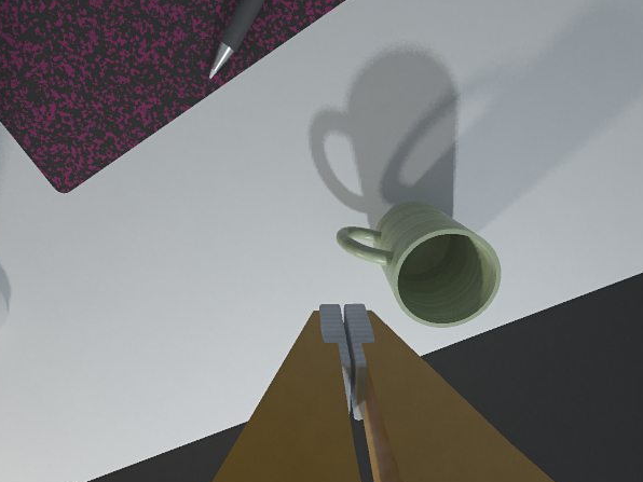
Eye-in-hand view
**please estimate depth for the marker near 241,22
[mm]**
That's 249 millimetres.

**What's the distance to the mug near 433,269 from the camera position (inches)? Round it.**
That's 12 inches.

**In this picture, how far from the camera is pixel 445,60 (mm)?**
Pixel 445,60 sits about 270 millimetres away.

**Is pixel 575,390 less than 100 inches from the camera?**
yes

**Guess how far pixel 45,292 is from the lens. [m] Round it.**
I'd say 0.33 metres.

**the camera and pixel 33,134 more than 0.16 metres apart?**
yes

